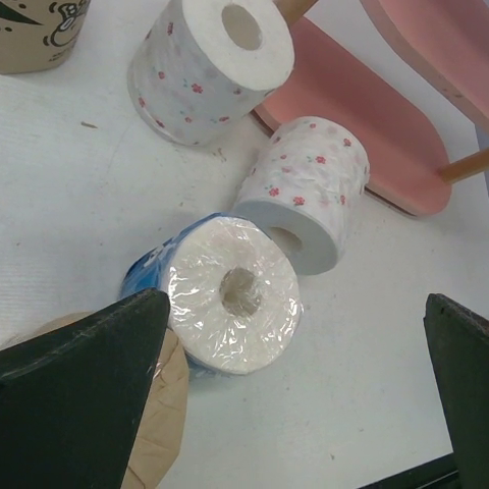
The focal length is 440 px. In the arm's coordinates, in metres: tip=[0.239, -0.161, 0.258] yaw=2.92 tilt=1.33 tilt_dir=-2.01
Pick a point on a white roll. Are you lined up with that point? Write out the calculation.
White roll: at (220, 269)
Spot straight below the gripper: (80, 359)
Gap right in the image ~ 0.051 m
Gap up in the image ~ 0.056 m
Image right, in the arm's axes = (cos(yaw), sin(yaw)) = (cos(2.92), sin(2.92)) = (-0.976, 0.220)
Image up, in the arm's axes = (-sin(yaw), cos(yaw)) = (-0.220, -0.976)
Move = gap right * image right + gap up * image up = 0.051 * (-0.976, 0.220) + 0.056 * (-0.220, -0.976) = (-0.062, -0.043) m
Target = tip + move = (0.239, -0.161) + (-0.062, -0.043) = (0.177, -0.204) m
Distance to move = sqrt((-0.062)**2 + (-0.043)**2) = 0.075 m
Lined up (within 0.02 m)? 0.075 >= 0.02, so no
